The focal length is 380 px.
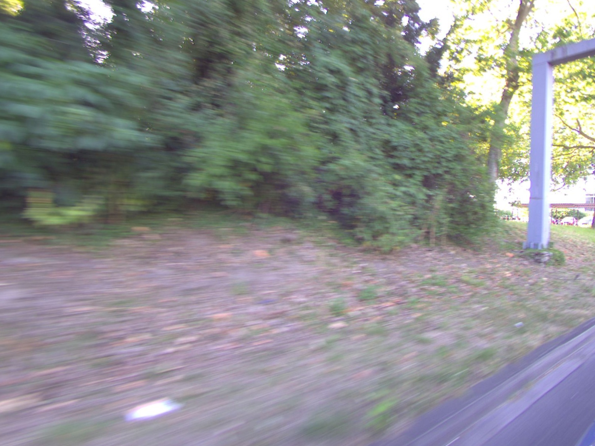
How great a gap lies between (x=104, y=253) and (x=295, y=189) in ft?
9.64

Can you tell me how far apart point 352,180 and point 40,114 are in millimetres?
5131

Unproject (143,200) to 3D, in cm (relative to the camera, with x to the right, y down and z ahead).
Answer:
(-242, -34, 608)

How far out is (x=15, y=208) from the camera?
455 centimetres

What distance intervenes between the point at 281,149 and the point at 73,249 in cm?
338

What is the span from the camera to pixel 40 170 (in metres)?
5.20

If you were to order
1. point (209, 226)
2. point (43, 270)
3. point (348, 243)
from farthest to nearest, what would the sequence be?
point (348, 243)
point (209, 226)
point (43, 270)

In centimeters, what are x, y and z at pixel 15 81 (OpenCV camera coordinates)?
(-267, -129, 370)

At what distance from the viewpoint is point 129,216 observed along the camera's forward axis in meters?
5.58

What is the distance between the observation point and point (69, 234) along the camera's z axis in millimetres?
4817

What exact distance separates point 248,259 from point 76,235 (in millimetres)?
2162

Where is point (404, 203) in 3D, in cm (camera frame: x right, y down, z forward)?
(255, -44, 887)

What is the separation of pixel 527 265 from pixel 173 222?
8603 mm

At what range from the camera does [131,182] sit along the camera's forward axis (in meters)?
5.13

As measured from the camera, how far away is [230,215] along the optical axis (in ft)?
21.3

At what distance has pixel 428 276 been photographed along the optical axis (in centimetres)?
684

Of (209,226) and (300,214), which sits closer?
(209,226)

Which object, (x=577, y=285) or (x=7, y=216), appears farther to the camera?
(x=577, y=285)

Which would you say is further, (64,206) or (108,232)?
(108,232)

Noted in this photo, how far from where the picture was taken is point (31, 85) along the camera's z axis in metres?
3.75

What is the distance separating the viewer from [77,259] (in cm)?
453

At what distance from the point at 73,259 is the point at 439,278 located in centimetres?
576

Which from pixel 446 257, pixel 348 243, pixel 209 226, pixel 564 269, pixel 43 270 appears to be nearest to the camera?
pixel 43 270
